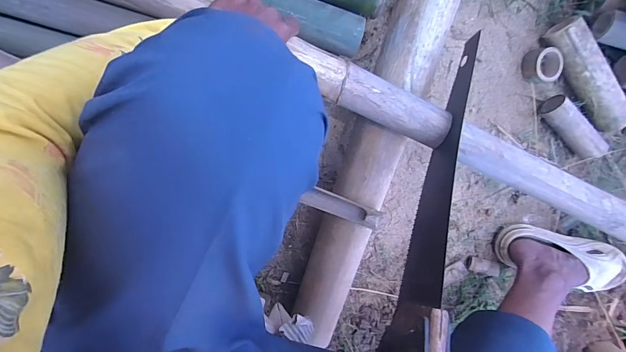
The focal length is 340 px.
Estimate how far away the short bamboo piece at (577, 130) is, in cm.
69.1
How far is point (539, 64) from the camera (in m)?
0.659
